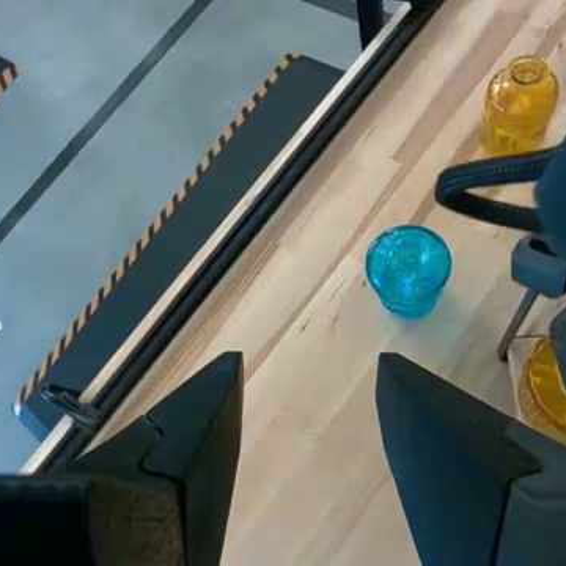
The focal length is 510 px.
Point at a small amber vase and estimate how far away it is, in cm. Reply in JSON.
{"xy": [521, 102], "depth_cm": 44.7}
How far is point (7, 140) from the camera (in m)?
2.03
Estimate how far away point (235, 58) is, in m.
1.86
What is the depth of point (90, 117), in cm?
195.5
